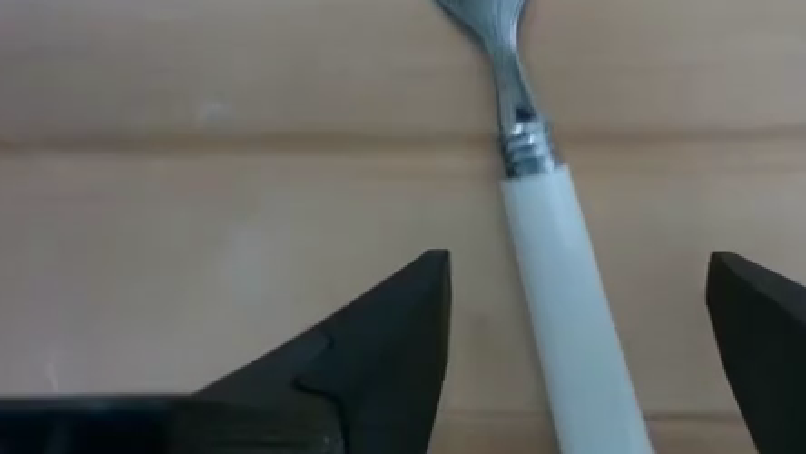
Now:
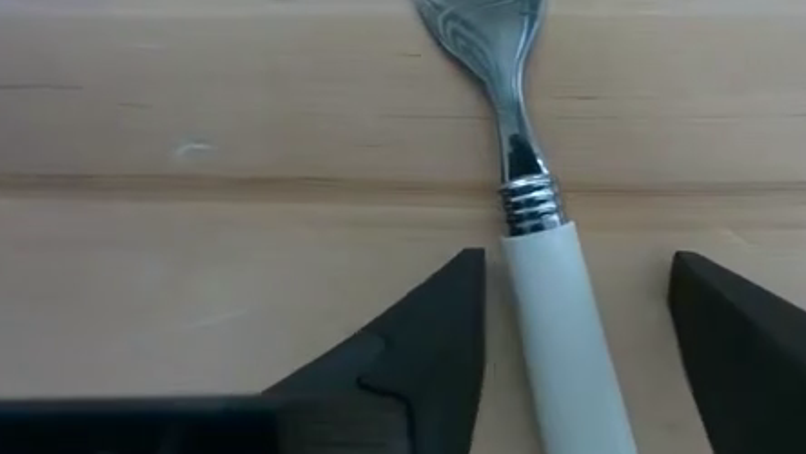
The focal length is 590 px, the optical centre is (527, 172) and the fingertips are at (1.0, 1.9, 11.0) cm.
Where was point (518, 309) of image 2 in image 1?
[515, 251]
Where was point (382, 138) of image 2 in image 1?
[391, 93]
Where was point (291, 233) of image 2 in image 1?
[312, 184]
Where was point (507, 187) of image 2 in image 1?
[504, 135]
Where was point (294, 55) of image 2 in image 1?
[309, 18]
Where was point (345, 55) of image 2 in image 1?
[355, 16]
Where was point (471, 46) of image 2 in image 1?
[467, 3]
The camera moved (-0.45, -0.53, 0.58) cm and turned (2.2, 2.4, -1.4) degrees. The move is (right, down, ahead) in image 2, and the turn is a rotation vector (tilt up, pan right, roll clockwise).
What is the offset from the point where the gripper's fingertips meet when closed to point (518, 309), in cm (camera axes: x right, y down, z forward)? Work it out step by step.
In image 1: (515, 251)
Lens distortion: small
Without the rotation = (515, 251) rotated by (-2.2, -2.4, 1.4) degrees = (488, 274)
Shift in y = 274 − 309 = -35 px
Pixels from centre = 274 − 172 = 102 px
Depth = (focal length × move down − pixels from centre × move ahead) ÷ shift = (590 × (-0.53) − 102 × 0.58) ÷ (-35) = (-312.7 − 59.16) ÷ (-35) = -371.86 ÷ (-35) = 10.6 cm
Right of the camera = (x − centre x) × depth ÷ focal length = (518 − 527) × 10.6 ÷ 590 = -0.2 cm
Down from the camera = (y − centre y) × depth ÷ focal length = (309 − 172) × 10.6 ÷ 590 = 2.5 cm
From the fingertips = (right, down, depth) − fingertips = (-0.2, 2.5, 10.6) − (1.0, 1.9, 11.0) = (-1.2, 0.6, -0.4) cm
Between the fingers? yes
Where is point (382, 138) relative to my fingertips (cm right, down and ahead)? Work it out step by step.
In image 1: (391, 93)
Lens distortion: small
Without the rotation = (391, 93) rotated by (-2.2, -2.4, 1.4) degrees = (367, 112)
Shift in y = 112 − 138 = -26 px
Pixels from centre = 112 − 172 = -60 px
Depth = (focal length × move down − pixels from centre × move ahead) ÷ shift = (590 × (-0.53) − (-60) × 0.58) ÷ (-26) = (-312.7 − (-34.8)) ÷ (-26) = -277.9 ÷ (-26) = 10.7 cm
Right of the camera = (x − centre x) × depth ÷ focal length = (382 − 527) × 10.7 ÷ 590 = -2.6 cm
Down from the camera = (y − centre y) × depth ÷ focal length = (138 − 172) × 10.7 ÷ 590 = -0.6 cm
From the fingertips = (right, down, depth) − fingertips = (-2.6, -0.6, 10.7) − (1.0, 1.9, 11.0) = (-3.6, -2.5, -0.3) cm
Between the fingers? no
